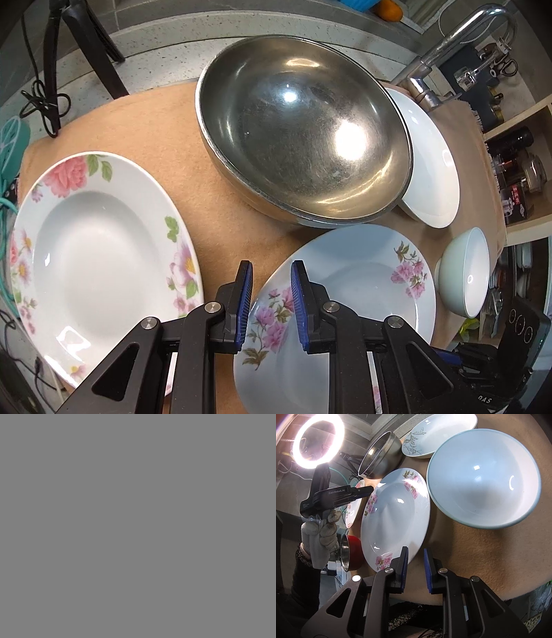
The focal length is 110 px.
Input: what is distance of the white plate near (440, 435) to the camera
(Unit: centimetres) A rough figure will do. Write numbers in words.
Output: Eighteen centimetres
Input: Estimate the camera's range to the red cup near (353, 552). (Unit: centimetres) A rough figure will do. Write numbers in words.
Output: Twenty-three centimetres
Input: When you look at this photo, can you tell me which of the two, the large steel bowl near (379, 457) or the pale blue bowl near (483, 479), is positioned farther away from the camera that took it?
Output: The large steel bowl
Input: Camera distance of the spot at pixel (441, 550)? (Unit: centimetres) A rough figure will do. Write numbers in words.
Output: Fourteen centimetres
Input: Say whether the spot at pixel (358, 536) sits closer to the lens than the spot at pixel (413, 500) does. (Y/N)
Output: N
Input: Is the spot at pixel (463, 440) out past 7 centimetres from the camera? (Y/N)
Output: Y
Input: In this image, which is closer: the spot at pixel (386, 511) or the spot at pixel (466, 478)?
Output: The spot at pixel (466, 478)
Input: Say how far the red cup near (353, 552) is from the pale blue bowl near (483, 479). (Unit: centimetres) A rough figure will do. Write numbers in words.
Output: Thirty centimetres
